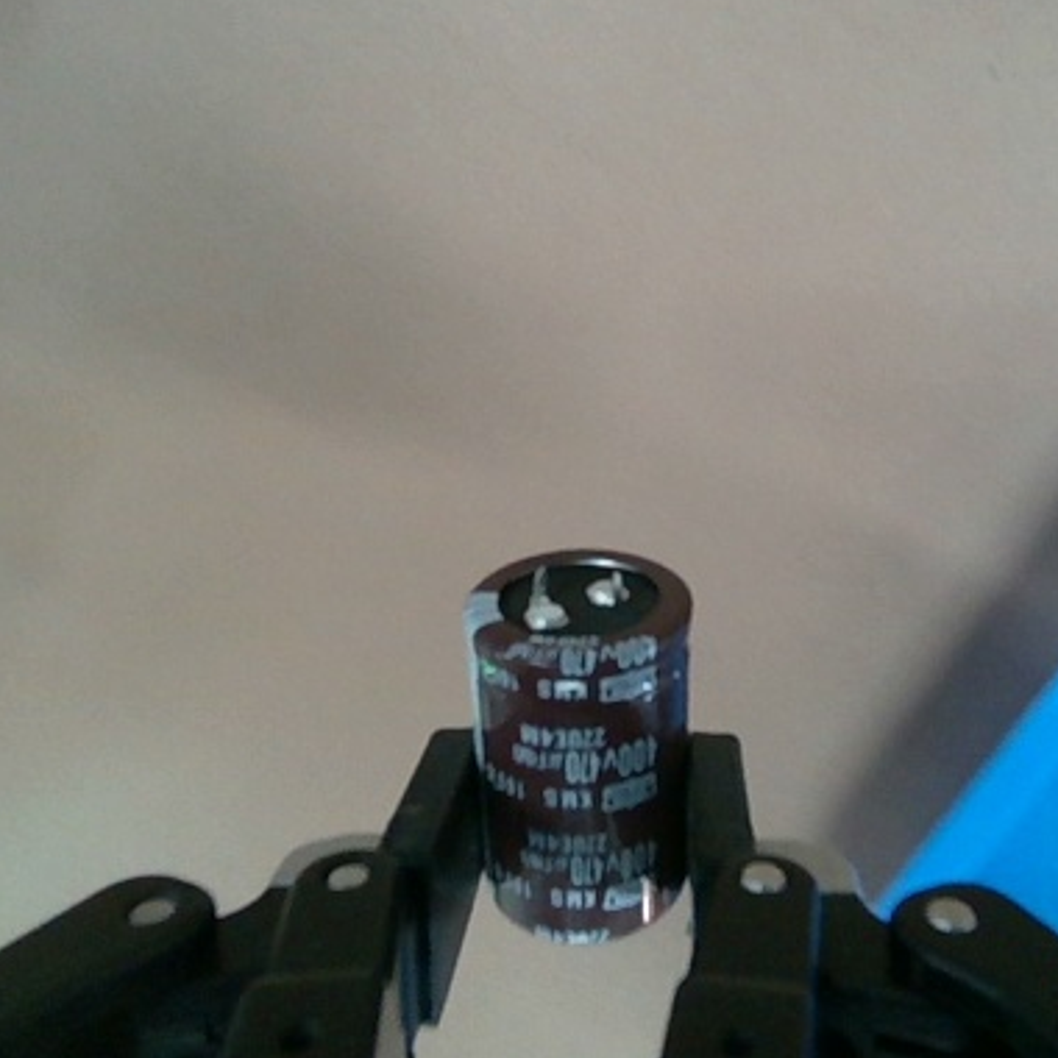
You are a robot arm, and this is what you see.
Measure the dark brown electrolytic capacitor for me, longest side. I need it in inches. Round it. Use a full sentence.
End to end, the dark brown electrolytic capacitor spans about 2 inches.
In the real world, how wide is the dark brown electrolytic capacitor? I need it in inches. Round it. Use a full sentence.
A grasp on the dark brown electrolytic capacitor requires a jaw opening of about 1 inch.
